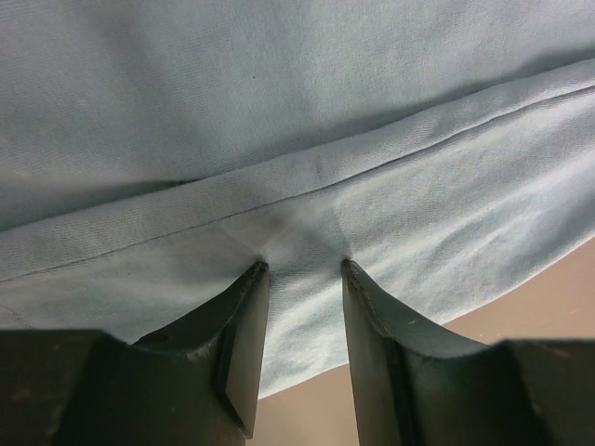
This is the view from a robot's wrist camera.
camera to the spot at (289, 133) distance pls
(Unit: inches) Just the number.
4.6
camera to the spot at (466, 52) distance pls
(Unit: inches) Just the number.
4.8
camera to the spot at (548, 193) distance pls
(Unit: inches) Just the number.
6.7
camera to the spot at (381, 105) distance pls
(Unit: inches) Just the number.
4.8
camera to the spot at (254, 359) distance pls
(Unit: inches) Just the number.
4.2
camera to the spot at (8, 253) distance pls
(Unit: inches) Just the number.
4.1
